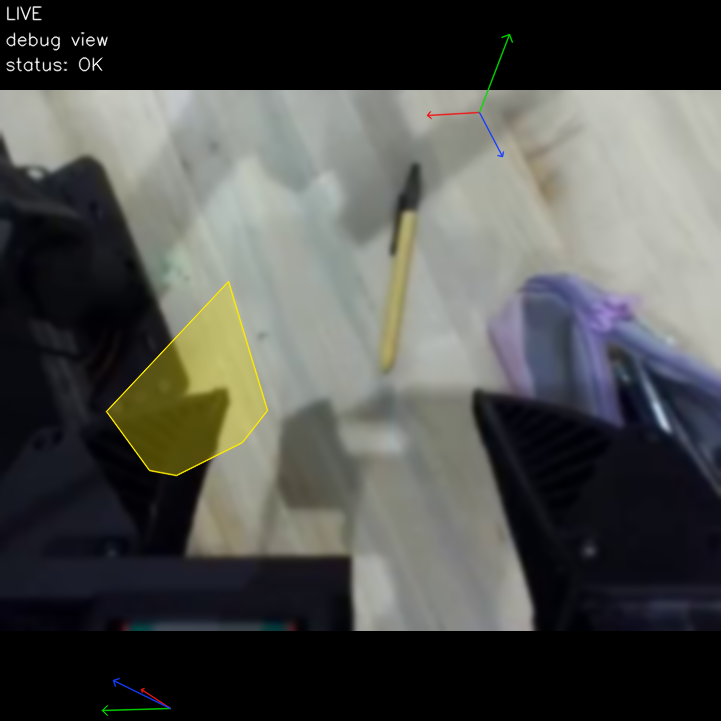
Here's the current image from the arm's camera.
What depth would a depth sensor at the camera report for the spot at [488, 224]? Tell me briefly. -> 38.6 cm from the camera.
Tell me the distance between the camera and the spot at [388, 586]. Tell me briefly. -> Around 39.1 cm.
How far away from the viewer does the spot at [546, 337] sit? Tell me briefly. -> The camera is 32.4 cm from the spot at [546, 337].
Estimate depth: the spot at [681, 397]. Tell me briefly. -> The depth is 29.3 cm.
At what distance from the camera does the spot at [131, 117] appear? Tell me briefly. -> Around 42.2 cm.
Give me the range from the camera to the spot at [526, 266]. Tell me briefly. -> Approximately 38.2 cm.
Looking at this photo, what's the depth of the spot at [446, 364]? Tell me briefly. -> I'd estimate 38.8 cm.
